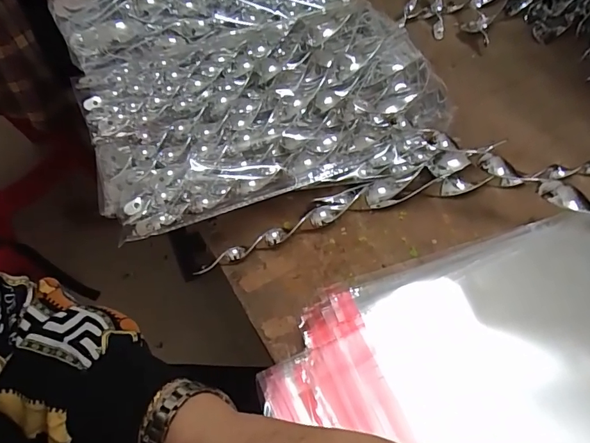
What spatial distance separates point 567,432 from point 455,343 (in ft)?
0.254

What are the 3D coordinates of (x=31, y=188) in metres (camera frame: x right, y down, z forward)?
(-0.689, -0.088, 1.117)

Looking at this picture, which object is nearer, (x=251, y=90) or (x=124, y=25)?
(x=251, y=90)

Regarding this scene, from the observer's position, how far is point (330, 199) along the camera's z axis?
38.3 centimetres

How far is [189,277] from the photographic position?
110.7cm

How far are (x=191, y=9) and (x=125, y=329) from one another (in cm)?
32.1

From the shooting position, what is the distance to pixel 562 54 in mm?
534

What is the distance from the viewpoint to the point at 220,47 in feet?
1.389

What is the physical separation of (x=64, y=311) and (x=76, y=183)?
96.0 centimetres

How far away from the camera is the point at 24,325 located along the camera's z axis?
282mm

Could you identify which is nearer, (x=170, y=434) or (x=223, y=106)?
(x=170, y=434)

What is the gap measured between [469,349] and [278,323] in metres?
0.133

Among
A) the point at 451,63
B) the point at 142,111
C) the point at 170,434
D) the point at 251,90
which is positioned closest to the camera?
the point at 170,434

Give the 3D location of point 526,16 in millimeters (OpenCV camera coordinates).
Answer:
(282, -252, 563)

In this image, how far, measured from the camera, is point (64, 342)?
10.40 inches

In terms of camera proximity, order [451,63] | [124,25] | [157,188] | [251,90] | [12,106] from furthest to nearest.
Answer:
[12,106] > [451,63] > [124,25] > [251,90] > [157,188]

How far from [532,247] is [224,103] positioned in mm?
269

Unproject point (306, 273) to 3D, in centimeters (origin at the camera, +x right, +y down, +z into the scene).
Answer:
(0.8, 4.1, 36.0)

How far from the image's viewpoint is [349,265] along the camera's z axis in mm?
366

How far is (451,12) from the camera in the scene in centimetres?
57.7

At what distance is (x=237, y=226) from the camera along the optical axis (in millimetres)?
381

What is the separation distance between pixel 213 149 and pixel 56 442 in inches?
8.35

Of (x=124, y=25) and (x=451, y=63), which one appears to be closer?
(x=124, y=25)
